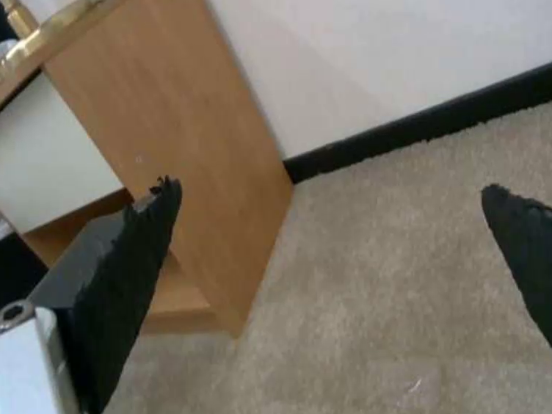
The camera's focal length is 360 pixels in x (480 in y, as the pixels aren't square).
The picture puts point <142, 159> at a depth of 554 millimeters.
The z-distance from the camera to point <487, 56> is 565 millimeters.
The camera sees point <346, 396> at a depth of 467 millimeters.
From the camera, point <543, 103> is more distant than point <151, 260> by 457 millimeters.
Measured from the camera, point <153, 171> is 566 millimeters away.
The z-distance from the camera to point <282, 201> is 812 millimeters.
